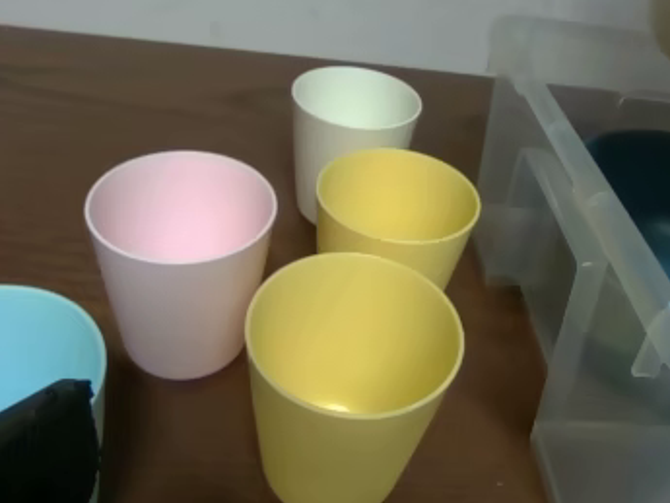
### To keep the part of the container @ (589, 84) in the shot while discarding one half, left or right, which half goes?
Left.

### Scanning the camera image from right to left, does the pink cup @ (179, 212) show up later than the gripper?
Yes.

### Cropping in from just one edge, from which edge, bottom or top, would the pink cup @ (179, 212) survive longer than the white cup @ (356, 105)?
Top.

### If the pink cup @ (179, 212) is tapped gently on its right side as the camera sees it, so it shifts a bit, are the white cup @ (356, 105) and the pink cup @ (179, 212) closer together or further apart afterwards?
Further apart.

### Would turning the camera left swing it toward or away from the container @ (589, 84)?
Away from.

